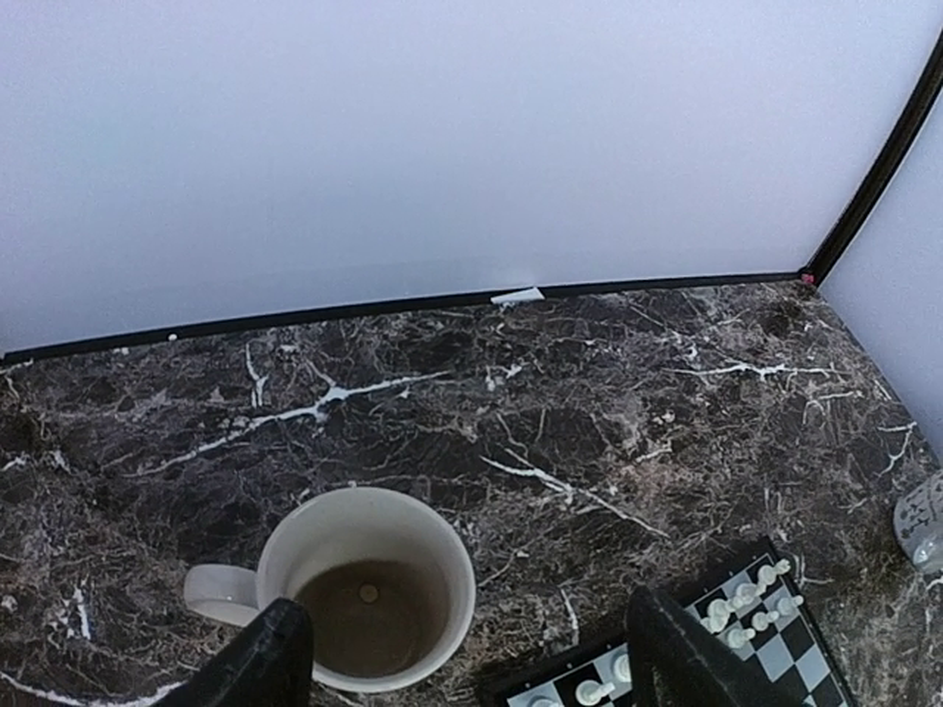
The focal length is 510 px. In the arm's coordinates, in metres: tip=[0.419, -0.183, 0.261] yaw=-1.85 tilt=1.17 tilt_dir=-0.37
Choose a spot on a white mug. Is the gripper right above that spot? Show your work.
White mug: pixel (372, 586)
Where the gripper would land: (417, 677)
Error right in the picture ≈ -0.021 m
Error up in the picture ≈ 0.072 m
Picture right, in the arm's axes = (cos(yaw), sin(yaw)) = (cos(-1.85), sin(-1.85)) = (-0.276, -0.961)
Picture up, in the arm's axes = (-sin(yaw), cos(yaw)) = (0.961, -0.276)
Move = error right × picture right + error up × picture up = -0.021 × (-0.276, -0.961) + 0.072 × (0.961, -0.276) = (0.075, 0.000) m
Goal = tip + move = (0.419, -0.183) + (0.075, 0.000) = (0.494, -0.183) m
Distance to move = √(0.075² + 0.000²) = 0.075 m
Lined up (within 0.02 m)? 0.075 ≥ 0.02, so no
